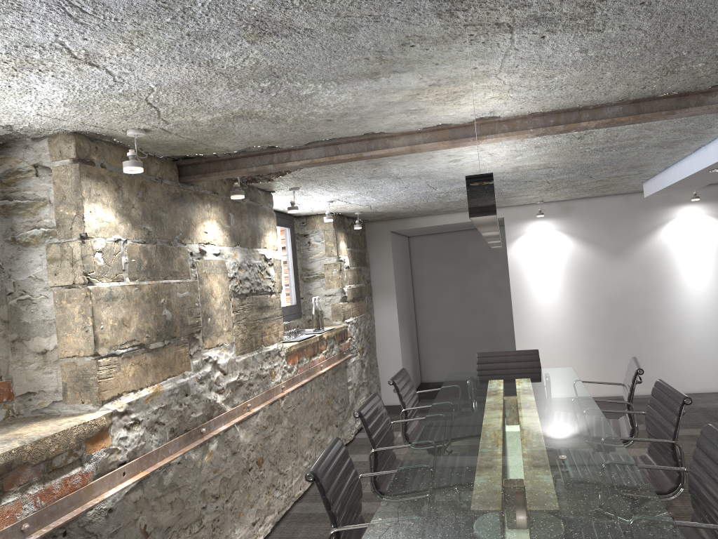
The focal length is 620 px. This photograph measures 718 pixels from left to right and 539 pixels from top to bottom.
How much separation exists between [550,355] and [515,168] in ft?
10.5

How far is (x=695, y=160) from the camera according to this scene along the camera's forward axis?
165 inches

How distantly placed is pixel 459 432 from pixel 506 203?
4.00 m

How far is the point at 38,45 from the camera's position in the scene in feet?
5.15

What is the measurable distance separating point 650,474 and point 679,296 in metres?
4.07

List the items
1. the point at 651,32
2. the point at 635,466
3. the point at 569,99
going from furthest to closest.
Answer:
1. the point at 569,99
2. the point at 635,466
3. the point at 651,32

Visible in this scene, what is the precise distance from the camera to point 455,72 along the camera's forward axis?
2076 millimetres

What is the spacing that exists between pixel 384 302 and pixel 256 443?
3671 millimetres

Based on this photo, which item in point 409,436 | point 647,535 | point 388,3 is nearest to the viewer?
point 388,3

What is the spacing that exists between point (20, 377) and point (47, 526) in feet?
2.15

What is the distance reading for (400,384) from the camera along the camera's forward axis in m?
4.06

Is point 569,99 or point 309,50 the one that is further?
point 569,99

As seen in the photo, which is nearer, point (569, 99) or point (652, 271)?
point (569, 99)

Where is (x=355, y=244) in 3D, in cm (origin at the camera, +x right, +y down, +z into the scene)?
(-3, -27, 669)

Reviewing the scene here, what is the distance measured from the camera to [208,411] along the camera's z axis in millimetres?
3162

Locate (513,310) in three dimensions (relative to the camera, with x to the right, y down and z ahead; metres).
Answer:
(1.72, 0.46, 6.90)

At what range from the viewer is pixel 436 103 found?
244cm

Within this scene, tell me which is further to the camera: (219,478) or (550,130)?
(219,478)

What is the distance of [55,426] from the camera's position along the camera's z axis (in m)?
2.18

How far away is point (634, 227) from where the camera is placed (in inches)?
260

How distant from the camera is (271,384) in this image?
401cm

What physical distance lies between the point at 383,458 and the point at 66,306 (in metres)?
1.75

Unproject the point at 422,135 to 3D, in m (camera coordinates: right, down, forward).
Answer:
(0.29, -0.62, 2.88)
